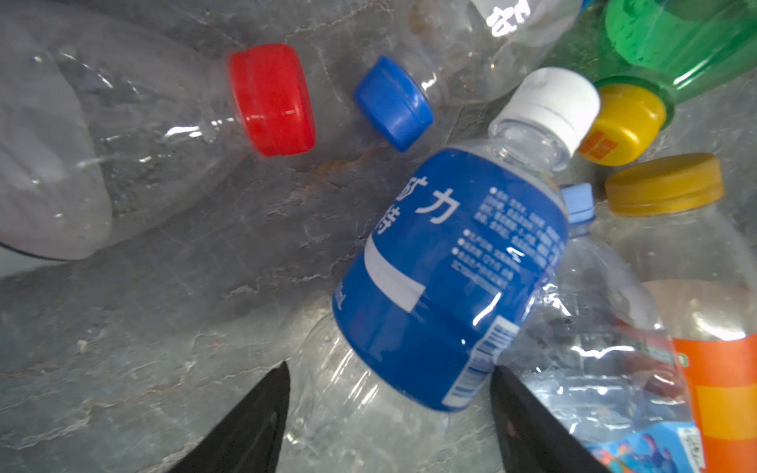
Q: If the white cap at [556, 99] and the blue-labelled bottle at [392, 363] traded places in a tray, with the blue-labelled bottle at [392, 363] moving to where the white cap at [556, 99] is, which way in the image would the blue-labelled bottle at [392, 363] move, right or left?
A: right
Q: Zoomed in at the top of this image and scrolling down, which of the blue-labelled bottle at [392, 363] or the white cap at [556, 99] comes into view first?
A: the white cap
Q: Would tapping the white cap at [556, 99] from the right move it closer to the middle of the image?
A: yes
